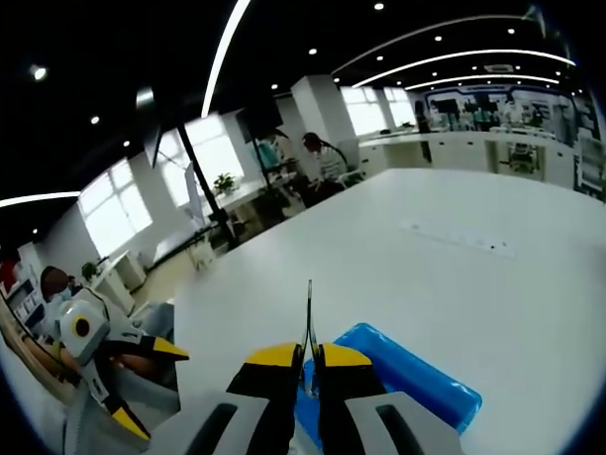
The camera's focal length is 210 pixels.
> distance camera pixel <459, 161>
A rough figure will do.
around 74 inches
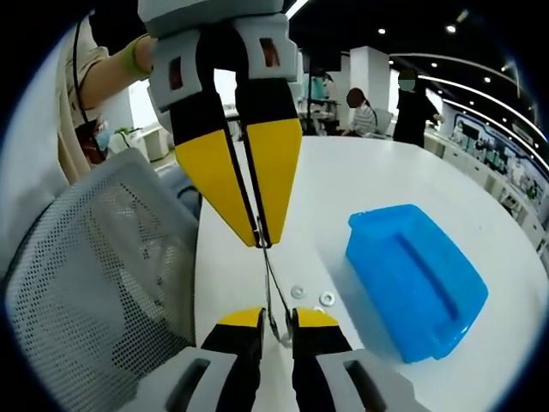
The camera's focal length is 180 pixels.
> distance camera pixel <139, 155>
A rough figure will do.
around 7 inches
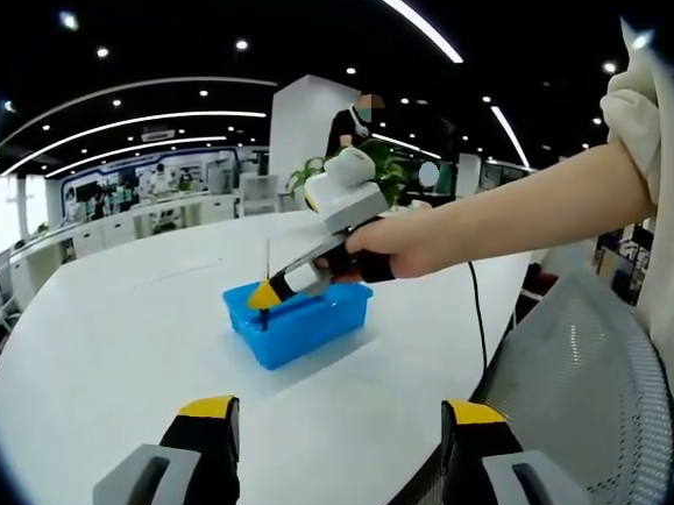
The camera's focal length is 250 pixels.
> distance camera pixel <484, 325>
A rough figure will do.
around 13 inches
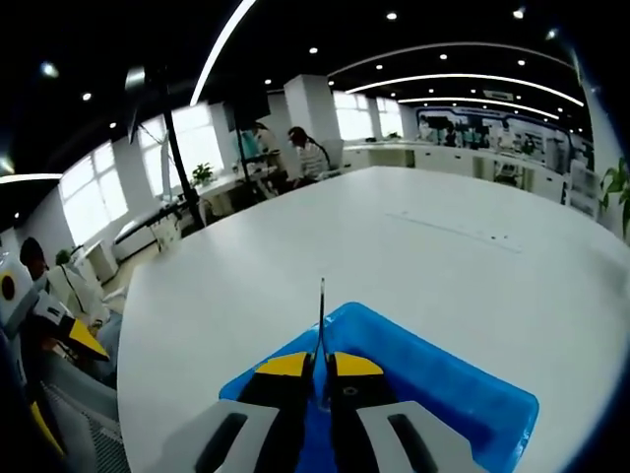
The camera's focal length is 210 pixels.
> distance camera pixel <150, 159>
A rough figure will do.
around 107 inches
